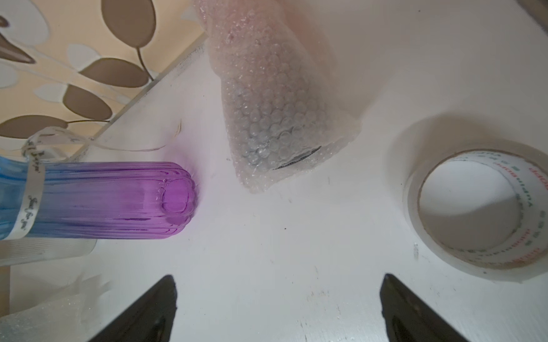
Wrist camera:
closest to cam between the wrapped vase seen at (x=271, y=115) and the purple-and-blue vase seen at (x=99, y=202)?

It's the wrapped vase.

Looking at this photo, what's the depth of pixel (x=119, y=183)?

About 23.1cm.

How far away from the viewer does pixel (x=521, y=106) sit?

The camera is 18.1cm from pixel (x=521, y=106).

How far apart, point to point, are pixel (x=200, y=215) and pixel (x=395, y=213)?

Estimated: 25.2cm.

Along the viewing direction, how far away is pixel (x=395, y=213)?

21.0cm from the camera.

